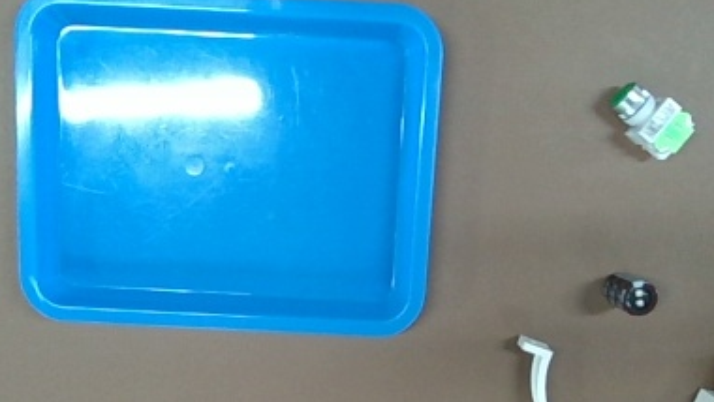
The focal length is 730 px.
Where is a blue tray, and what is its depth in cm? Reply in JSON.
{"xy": [226, 153], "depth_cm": 60.4}
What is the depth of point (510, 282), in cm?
62.6
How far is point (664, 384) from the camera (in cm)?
64.3
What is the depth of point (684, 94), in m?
0.60
